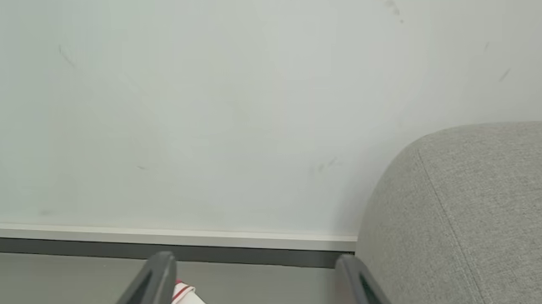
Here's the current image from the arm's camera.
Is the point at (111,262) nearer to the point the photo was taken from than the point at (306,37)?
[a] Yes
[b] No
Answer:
[b]
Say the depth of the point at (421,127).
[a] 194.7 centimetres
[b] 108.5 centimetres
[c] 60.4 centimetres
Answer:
[c]
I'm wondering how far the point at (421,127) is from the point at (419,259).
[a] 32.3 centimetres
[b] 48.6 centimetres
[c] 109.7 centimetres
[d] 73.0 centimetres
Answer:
[a]
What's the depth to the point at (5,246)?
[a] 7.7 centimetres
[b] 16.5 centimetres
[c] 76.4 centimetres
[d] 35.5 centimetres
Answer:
[c]
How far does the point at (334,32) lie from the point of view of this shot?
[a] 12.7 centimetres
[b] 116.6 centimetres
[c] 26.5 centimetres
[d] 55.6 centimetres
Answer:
[d]
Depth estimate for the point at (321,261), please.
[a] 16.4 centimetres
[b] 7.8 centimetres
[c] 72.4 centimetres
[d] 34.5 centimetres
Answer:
[c]
